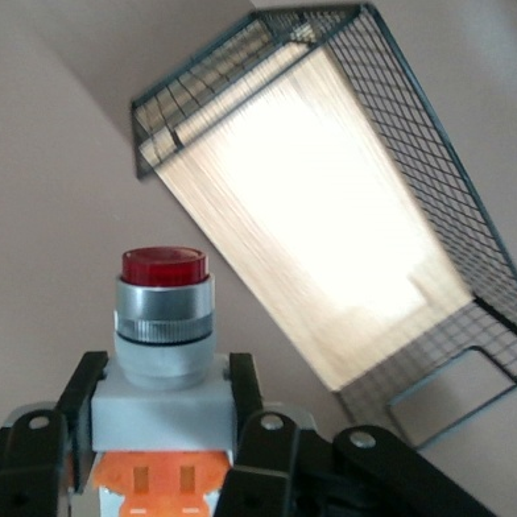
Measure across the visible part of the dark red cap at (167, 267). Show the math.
Physical size ≈ 2.4 cm
Endpoints: (123, 267), (206, 267)
Size in pixels = 206 - 123 = 83 px
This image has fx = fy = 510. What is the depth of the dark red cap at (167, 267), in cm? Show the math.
Depth = focal length · physical size / size in pixels = 510 · 2.4 / 83 = 14.7 cm
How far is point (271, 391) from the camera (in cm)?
65.8
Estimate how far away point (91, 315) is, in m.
0.589
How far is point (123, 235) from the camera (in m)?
0.561
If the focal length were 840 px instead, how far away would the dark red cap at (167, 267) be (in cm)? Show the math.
Depth = focal length · physical size / size in pixels = 840 · 2.4 / 83 = 24.3 cm
